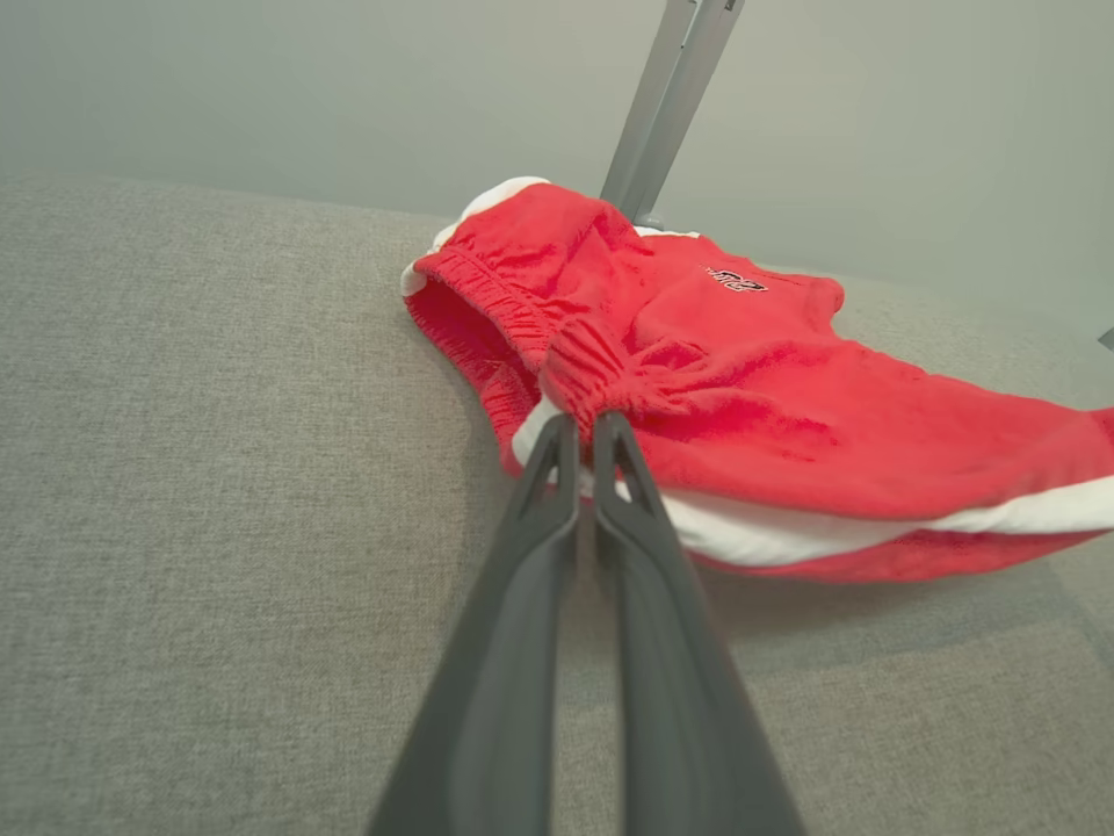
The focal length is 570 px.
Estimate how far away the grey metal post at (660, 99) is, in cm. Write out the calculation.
True size ~ 6.9 cm
Opposite edges: (636, 89), (694, 114)
Size in pixels = sqrt((694 - 636)**2 + (114 - 89)**2) = 63 px
Distance = focal length * true size / size in pixels = 570 * 6.9 / 63 = 62.4 cm
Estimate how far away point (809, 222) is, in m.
0.750
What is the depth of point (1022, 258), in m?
0.868
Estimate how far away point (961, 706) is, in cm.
20.9
